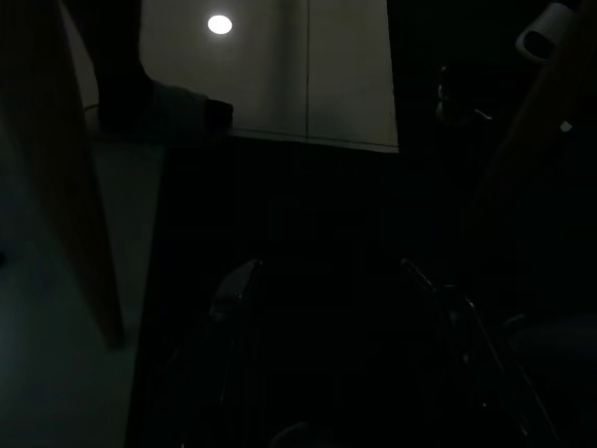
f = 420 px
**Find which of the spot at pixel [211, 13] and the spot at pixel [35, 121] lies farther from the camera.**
the spot at pixel [211, 13]

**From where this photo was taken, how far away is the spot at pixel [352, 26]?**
105.0 centimeters

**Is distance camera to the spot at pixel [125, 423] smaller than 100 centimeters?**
yes

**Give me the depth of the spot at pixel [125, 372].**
68.7 centimeters

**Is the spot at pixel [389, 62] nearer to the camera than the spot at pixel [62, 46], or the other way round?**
the spot at pixel [62, 46]

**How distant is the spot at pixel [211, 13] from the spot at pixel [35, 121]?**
87.3 centimeters

